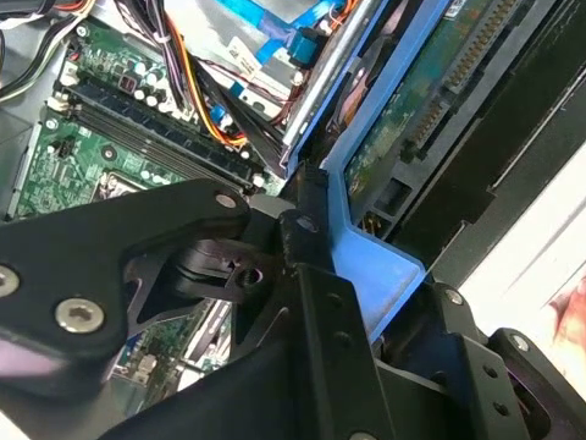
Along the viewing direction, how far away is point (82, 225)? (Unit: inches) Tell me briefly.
3.4 inches from the camera.
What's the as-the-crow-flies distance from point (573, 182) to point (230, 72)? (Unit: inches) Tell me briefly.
Close to 11.3 inches.
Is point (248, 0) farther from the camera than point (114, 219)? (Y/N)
Y
